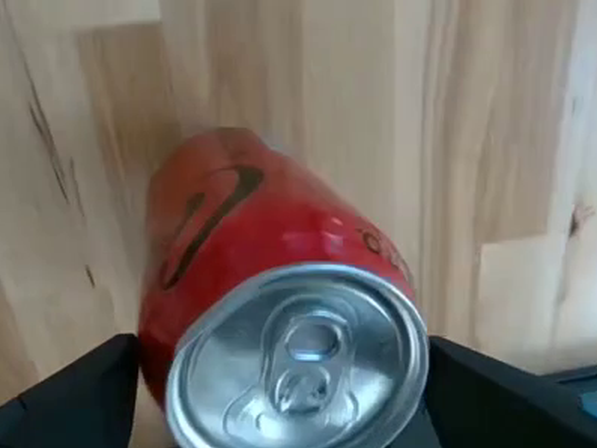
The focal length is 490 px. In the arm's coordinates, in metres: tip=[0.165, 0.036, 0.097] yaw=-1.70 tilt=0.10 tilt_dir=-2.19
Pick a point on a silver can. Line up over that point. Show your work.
Silver can: at (300, 367)
Going straight down, the gripper lands at: (291, 354)
Offset right in the picture ≈ -0.001 m
Offset up in the picture ≈ 0.006 m (measured parallel to the ground, though from here the point appears below the landing spot)
Picture right, in the arm's axes = (cos(yaw), sin(yaw)) = (cos(-1.70), sin(-1.70)) = (-0.129, -0.992)
Picture up, in the arm's axes = (-sin(yaw), cos(yaw)) = (0.992, -0.129)
Move = offset right * picture right + offset up * picture up = -0.001 * (-0.129, -0.992) + 0.006 * (0.992, -0.129) = (0.006, 0.000) m
Goal = tip + move = (0.165, 0.036) + (0.006, 0.000) = (0.171, 0.036) m
Distance to move = sqrt(0.006^2 + 0.000^2) = 0.006 m
Lined up already (within 0.02 m)? 0.006 < 0.02, so yes
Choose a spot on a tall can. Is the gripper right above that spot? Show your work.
Tall can: at (283, 328)
Going straight down, the gripper lands at: (291, 354)
Offset right in the picture ≈ -0.005 m
Offset up in the picture ≈ 0.015 m
Picture right, in the arm's axes = (cos(yaw), sin(yaw)) = (cos(-1.70), sin(-1.70)) = (-0.129, -0.992)
Picture up, in the arm's axes = (-sin(yaw), cos(yaw)) = (0.992, -0.129)
Move = offset right * picture right + offset up * picture up = -0.005 * (-0.129, -0.992) + 0.015 * (0.992, -0.129) = (0.016, 0.003) m
Goal = tip + move = (0.165, 0.036) + (0.016, 0.003) = (0.181, 0.039) m
Distance to move = sqrt(0.016^2 + 0.003^2) = 0.016 m
Lined up (within 0.02 m)? 0.016 < 0.02, so yes
